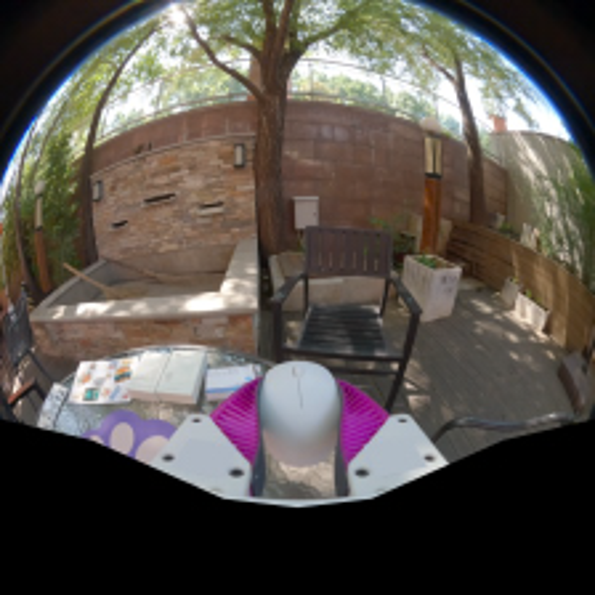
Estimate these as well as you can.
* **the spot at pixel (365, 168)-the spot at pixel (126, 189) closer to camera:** The spot at pixel (126, 189).
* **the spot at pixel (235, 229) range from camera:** 2.84 m.
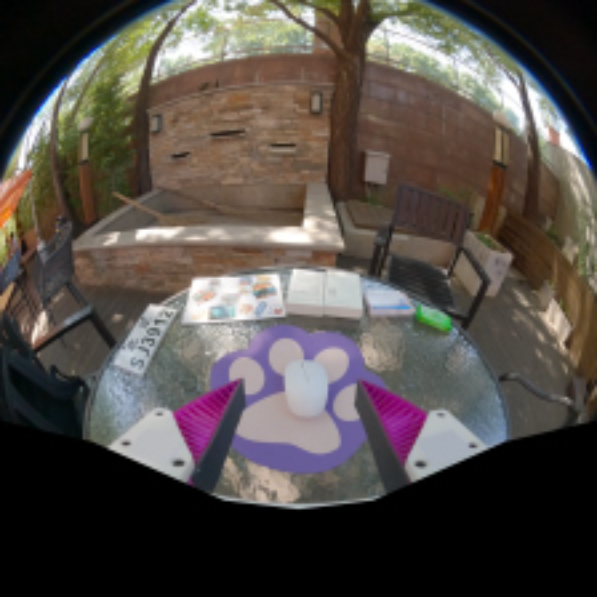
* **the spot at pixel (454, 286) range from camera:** 1.92 m.
